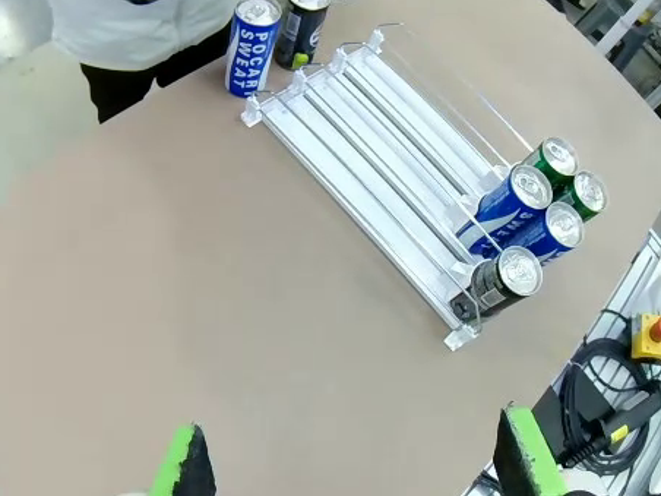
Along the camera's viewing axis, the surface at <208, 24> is 84.3 centimetres out.
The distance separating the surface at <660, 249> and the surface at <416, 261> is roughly 68.5 centimetres.
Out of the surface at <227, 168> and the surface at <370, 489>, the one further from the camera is the surface at <227, 168>.
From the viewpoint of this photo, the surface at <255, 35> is 55.7 centimetres away.
